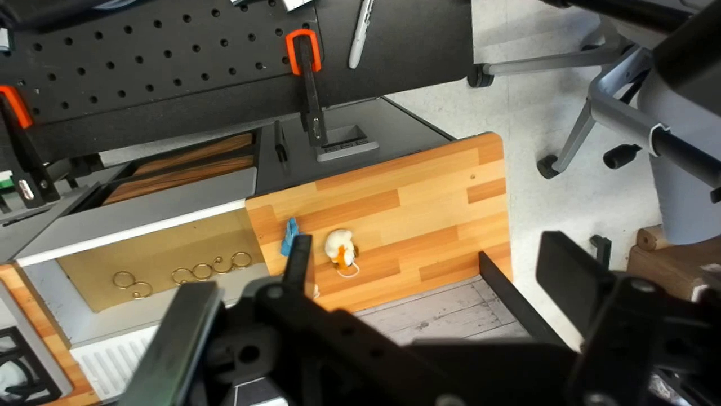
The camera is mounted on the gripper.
Question: So how far away from us is the point at x=93, y=299 in this picture? (Unit: centimeters)
Answer: 69.9 centimetres

Question: Of the point at x=346, y=118 and the point at x=347, y=309, which is a longer way from the camera?
Answer: The point at x=346, y=118

Question: Depth of the point at x=431, y=356 from the viewer? (Unit: centimeters)
Answer: 9.2 centimetres

